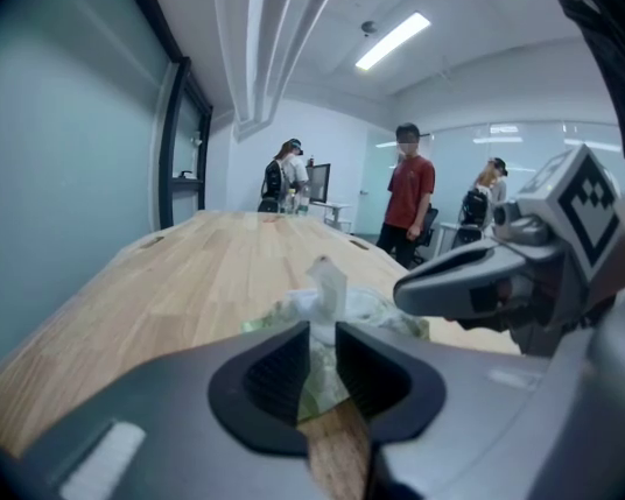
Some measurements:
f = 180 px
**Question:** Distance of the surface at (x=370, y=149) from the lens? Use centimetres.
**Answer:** 323 cm or so.

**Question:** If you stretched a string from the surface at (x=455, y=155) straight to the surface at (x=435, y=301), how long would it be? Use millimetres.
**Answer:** Somewhere around 3461 mm.

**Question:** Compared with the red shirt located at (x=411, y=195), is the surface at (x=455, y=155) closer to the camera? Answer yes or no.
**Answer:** no

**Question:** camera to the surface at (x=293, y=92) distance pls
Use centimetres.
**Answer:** It's about 246 cm away.

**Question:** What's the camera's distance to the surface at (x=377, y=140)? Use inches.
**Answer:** The surface at (x=377, y=140) sits about 126 in away.

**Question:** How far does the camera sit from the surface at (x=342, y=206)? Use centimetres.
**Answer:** Approximately 229 cm.

